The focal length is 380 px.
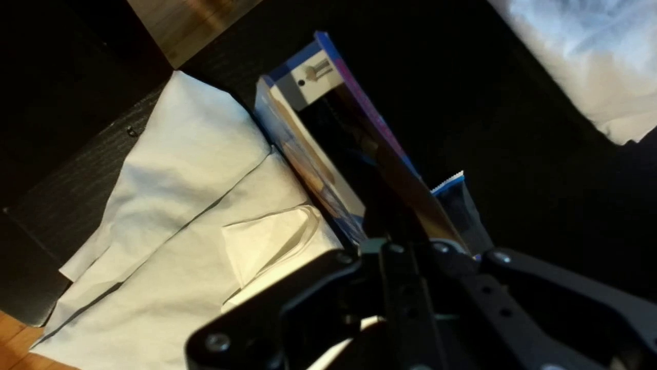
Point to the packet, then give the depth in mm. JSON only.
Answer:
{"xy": [462, 208], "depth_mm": 346}

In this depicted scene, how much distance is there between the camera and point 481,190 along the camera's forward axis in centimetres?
35.1

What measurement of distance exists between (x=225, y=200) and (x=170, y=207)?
42mm

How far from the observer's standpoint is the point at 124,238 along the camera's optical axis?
284 millimetres

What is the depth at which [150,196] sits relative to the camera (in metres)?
0.291

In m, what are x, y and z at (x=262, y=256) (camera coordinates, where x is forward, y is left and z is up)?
(0.308, 0.056, -0.057)

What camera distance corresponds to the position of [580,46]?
12.42 inches

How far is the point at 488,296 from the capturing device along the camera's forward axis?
0.094m

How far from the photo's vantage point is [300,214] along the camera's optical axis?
30.7cm

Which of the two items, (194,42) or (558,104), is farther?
(194,42)

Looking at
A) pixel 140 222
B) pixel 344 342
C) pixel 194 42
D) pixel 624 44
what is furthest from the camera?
pixel 194 42

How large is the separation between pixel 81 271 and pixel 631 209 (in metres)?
0.504

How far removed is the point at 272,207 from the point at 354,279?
19.6 centimetres

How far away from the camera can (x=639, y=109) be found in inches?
12.71

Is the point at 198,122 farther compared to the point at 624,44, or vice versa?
the point at 624,44

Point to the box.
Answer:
[312,154]

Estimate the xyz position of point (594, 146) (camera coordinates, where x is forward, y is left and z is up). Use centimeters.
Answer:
(35.6, -24.9, 3.8)

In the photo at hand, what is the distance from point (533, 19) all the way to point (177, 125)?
11.84 inches

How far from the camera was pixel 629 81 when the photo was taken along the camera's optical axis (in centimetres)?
31.5
